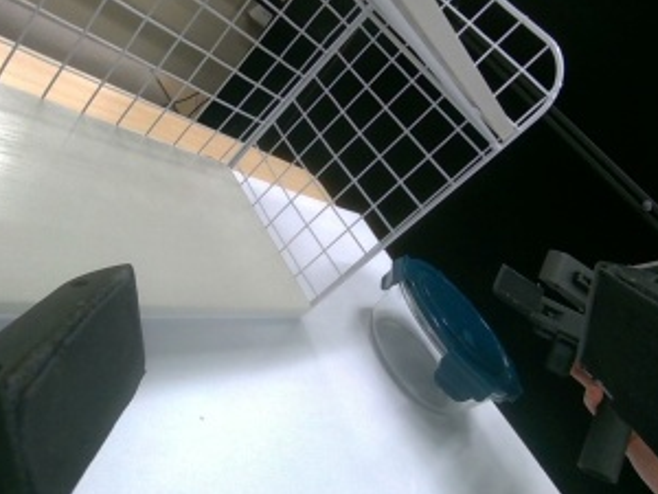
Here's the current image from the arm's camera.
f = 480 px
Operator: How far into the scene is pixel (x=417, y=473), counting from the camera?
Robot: The camera is 0.349 m from pixel (x=417, y=473).
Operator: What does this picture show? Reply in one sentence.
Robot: It shows a gripper's view of a white table with a clear, blue-lidded container beside a white wire grid.
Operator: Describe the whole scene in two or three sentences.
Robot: A white tabletop holds a clear round container with a blue lid, next to a white wire grid structure and a large pale flat surface. Dark gripper parts show at the left and right edges. The background is mostly black, with a strip of light wood behind the grid.
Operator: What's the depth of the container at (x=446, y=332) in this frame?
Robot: 0.397 m.
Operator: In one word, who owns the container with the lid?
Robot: Unknown
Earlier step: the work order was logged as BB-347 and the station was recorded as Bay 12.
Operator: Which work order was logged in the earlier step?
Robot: Work order BB-347
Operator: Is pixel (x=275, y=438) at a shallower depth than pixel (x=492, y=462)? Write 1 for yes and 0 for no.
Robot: 1
